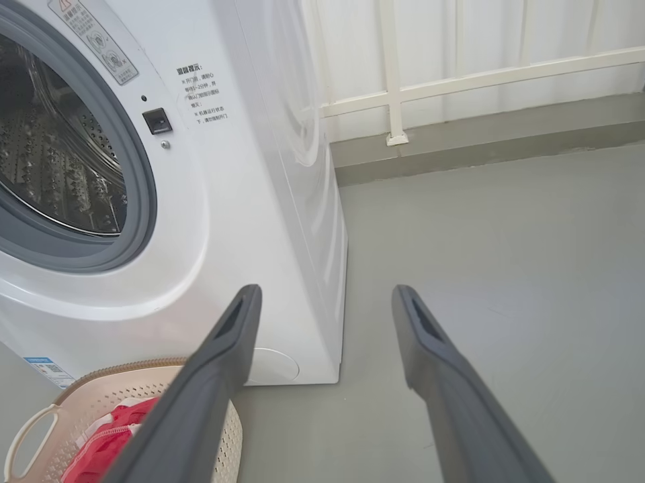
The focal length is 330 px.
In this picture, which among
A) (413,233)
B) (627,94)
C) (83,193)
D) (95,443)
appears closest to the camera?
(95,443)

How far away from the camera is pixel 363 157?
102.9 cm

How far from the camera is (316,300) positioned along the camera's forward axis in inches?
16.96

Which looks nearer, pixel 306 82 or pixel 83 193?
pixel 306 82

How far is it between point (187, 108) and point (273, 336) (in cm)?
29.9

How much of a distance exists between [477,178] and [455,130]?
0.722 feet

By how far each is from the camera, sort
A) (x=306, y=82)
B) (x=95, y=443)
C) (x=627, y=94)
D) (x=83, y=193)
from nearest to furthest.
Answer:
1. (x=95, y=443)
2. (x=306, y=82)
3. (x=83, y=193)
4. (x=627, y=94)

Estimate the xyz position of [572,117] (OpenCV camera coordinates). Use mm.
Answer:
(750, -372, 971)

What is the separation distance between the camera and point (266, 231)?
0.34 metres

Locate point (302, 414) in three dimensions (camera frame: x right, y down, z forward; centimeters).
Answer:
(-3.0, 26.3, 49.6)

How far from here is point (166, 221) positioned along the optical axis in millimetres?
367

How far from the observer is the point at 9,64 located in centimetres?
49.4

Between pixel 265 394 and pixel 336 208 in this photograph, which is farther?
pixel 336 208

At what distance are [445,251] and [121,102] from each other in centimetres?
64.8

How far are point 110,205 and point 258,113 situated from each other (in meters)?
0.48

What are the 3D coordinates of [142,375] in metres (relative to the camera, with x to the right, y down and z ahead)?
(-0.272, 0.203, 0.485)

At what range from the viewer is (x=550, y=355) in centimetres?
48.7

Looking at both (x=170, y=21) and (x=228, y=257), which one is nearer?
(x=170, y=21)

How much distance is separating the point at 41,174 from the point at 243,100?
54.2cm

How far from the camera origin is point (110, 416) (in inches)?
19.04

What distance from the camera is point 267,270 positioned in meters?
0.37

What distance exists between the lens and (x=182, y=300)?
414 millimetres

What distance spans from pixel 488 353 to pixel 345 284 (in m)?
0.28
